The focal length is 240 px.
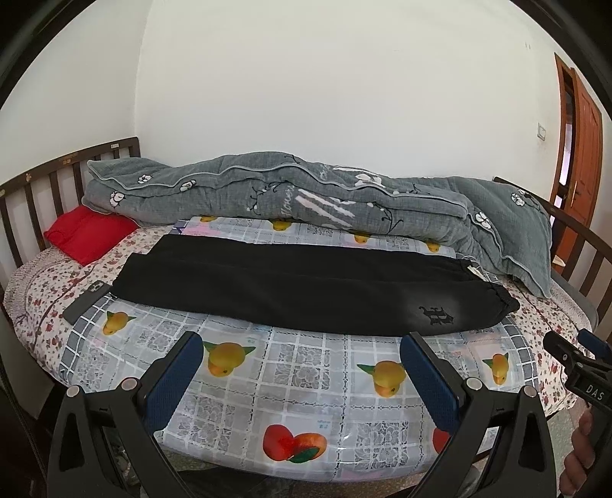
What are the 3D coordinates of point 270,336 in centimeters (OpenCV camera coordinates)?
(-4.7, 10.5, 34.4)

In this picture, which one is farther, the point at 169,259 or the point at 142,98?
the point at 142,98

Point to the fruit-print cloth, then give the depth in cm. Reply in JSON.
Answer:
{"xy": [306, 383], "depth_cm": 28.1}

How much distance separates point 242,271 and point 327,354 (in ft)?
0.804

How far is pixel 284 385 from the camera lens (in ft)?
0.905

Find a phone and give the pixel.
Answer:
[86,301]

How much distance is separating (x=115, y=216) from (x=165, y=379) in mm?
850

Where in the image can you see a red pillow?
[90, 233]

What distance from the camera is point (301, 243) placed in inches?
24.96

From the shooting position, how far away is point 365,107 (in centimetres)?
74.4

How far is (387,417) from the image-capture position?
0.242 m

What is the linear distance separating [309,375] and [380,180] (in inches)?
25.44

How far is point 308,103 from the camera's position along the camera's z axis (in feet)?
2.491

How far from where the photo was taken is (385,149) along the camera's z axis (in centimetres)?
82.8

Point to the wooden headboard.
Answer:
[56,192]

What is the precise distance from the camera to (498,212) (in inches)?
24.71

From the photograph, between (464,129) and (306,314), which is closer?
(306,314)

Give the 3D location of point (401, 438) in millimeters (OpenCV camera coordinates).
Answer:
(126, 216, 219)

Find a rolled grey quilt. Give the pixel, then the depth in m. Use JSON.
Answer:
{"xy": [306, 199], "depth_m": 0.661}

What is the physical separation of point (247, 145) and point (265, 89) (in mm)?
256

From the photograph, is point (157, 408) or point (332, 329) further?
point (332, 329)

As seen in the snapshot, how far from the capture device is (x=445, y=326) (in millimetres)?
355
